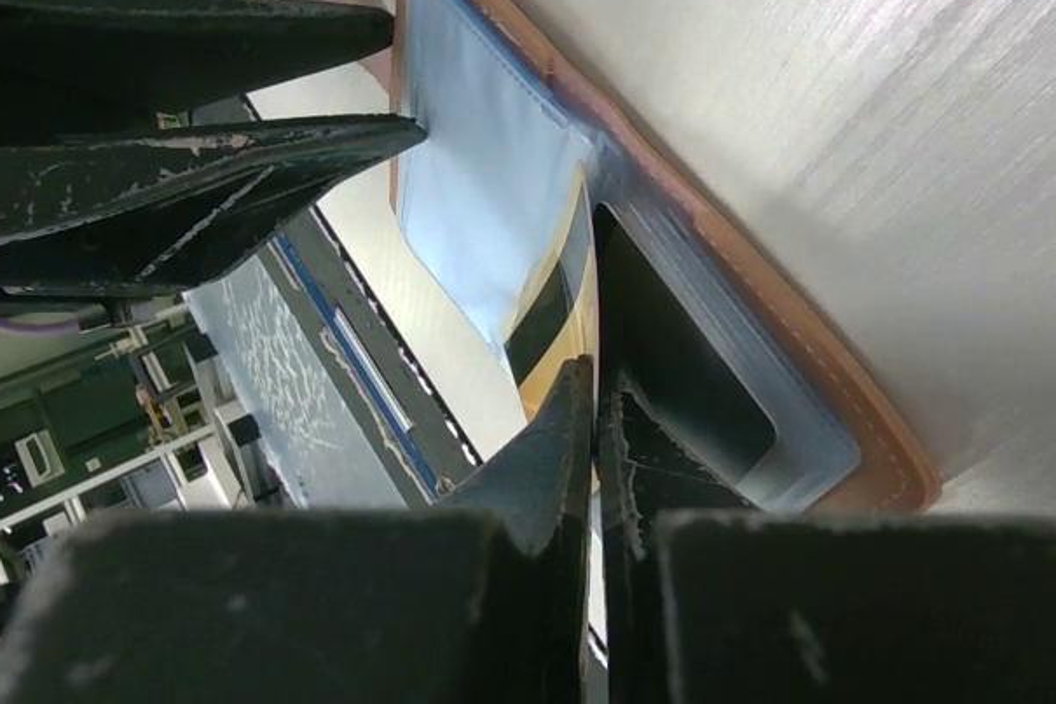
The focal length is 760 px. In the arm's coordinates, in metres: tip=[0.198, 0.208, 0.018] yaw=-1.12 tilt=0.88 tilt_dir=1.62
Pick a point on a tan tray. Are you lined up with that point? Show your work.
Tan tray: pixel (894, 481)
Where the gripper would land, going straight down: (656, 338)
Error right in the picture ≈ 0.058 m
Error up in the picture ≈ 0.009 m (measured in the arm's xy plane; from this camera angle, the point appears below the landing spot)
Picture right, in the arm's axes = (cos(yaw), sin(yaw)) = (cos(-1.12), sin(-1.12)) = (0.436, -0.900)
Picture up, in the arm's axes = (-sin(yaw), cos(yaw)) = (0.900, 0.436)
Move = error right × picture right + error up × picture up = 0.058 × (0.436, -0.900) + 0.009 × (0.900, 0.436) = (0.033, -0.048) m
Target = tip + move = (0.198, 0.208) + (0.033, -0.048) = (0.231, 0.160) m
Length of the move = √(0.033² + (-0.048)²) = 0.058 m
Lined up (within 0.02 m)? 0.058 ≥ 0.02, so no
